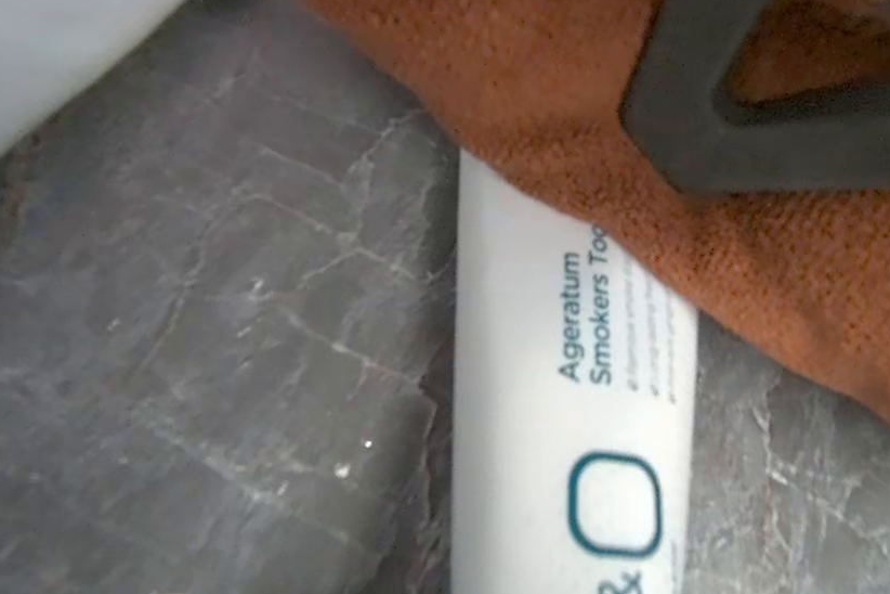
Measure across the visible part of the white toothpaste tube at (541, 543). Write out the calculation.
Physical span ~ 2.9 cm
Edge pixels: (453, 542), (683, 546)
Span in the image = sqrt((683 - 453)**2 + (546 - 542)**2) = 230 px
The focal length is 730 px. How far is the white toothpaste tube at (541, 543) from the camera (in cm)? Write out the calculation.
Depth = focal length * physical span / span in the image = 730 * 2.9 / 230 = 9.2 cm
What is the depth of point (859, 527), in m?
0.12
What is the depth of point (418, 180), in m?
0.12
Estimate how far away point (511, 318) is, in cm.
10.0
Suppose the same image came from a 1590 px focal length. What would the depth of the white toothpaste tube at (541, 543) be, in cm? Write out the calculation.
Depth = focal length * physical span / span in the image = 1590 * 2.9 / 230 = 20.0 cm
